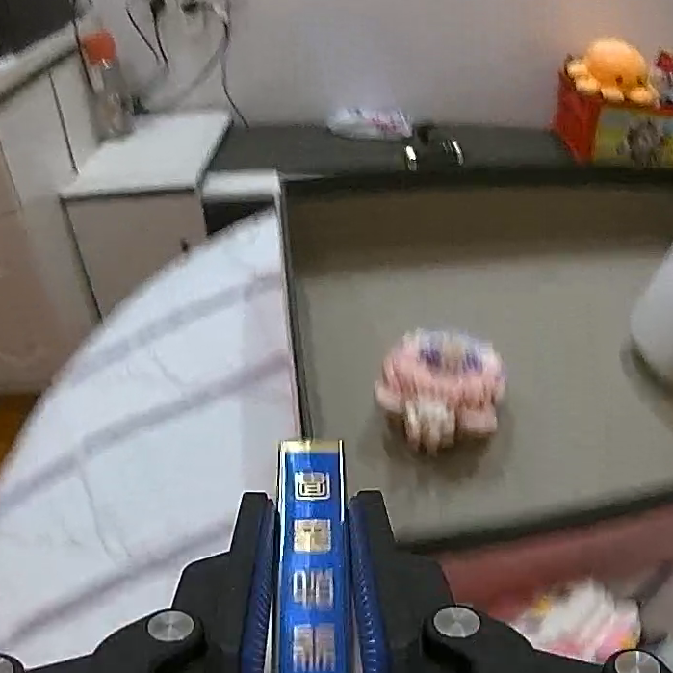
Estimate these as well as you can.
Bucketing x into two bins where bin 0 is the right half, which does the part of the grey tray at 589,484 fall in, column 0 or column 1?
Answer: column 0
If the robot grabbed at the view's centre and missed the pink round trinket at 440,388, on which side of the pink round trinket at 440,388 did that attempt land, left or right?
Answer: left
